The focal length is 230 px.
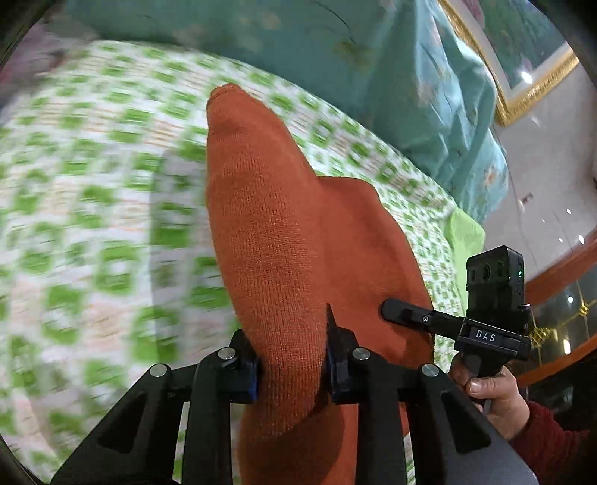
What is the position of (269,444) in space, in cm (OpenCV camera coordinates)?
(-1.1, 8.4, 7.4)

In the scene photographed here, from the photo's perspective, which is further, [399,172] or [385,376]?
[399,172]

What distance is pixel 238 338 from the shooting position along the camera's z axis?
9.1 cm

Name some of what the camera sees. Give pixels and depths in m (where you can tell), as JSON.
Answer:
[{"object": "teal quilt", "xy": [373, 75], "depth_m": 0.261}, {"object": "green-and-white patterned bedsheet", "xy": [93, 224]}]

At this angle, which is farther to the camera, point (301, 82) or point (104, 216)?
point (301, 82)

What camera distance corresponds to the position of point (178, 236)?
0.558 feet

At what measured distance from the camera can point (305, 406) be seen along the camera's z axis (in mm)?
78

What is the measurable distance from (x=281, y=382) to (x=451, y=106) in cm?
49.3

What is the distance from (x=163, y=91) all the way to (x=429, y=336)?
0.371m

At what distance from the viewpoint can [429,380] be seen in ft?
0.204

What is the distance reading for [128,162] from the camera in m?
0.156

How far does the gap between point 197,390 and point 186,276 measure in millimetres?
116

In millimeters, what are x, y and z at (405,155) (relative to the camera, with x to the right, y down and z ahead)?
(227, -194, 399)

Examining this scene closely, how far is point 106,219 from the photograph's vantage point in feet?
0.449

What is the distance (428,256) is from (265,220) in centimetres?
44.1

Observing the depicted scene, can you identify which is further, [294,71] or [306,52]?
[294,71]

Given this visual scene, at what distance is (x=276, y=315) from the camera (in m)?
0.085

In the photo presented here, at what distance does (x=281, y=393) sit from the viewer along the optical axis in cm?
7.8
